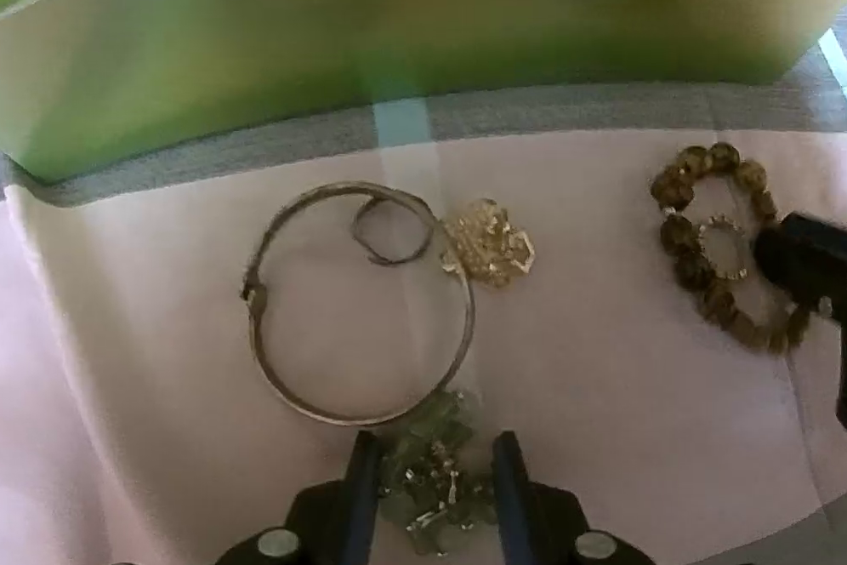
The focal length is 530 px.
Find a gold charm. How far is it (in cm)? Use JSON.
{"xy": [491, 247], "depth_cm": 13.9}
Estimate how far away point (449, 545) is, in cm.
12.3
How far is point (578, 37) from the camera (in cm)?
12.9
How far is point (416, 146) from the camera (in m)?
0.14
